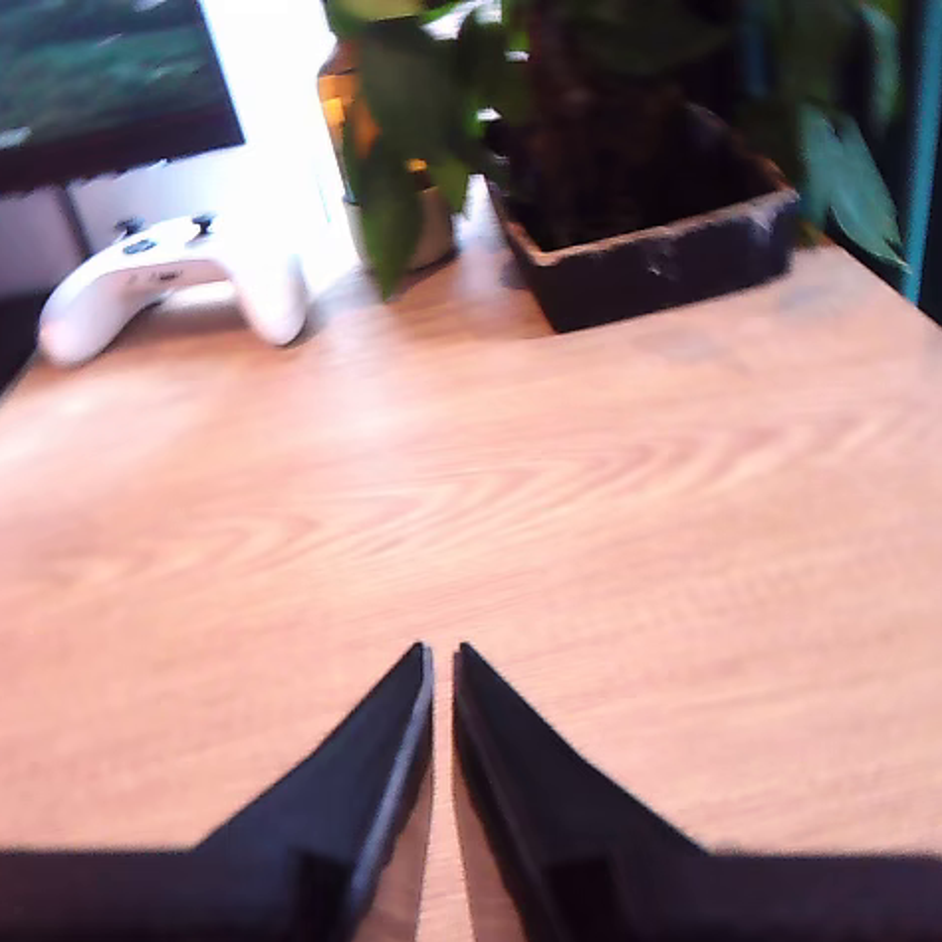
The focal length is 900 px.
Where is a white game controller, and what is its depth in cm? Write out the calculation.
Location: (169, 256)
Edge pixels: (48, 298), (301, 274)
Apparent span = sqrt((301 - 48)^2 + (298 - 274)^2) = 254 px
Real span: about 14.6 cm
Distance = focal length * real span / apparent span = 900 * 14.6 / 254 = 51.7 cm
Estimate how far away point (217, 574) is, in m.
0.342
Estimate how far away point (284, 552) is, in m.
0.344
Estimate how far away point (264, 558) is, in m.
0.343
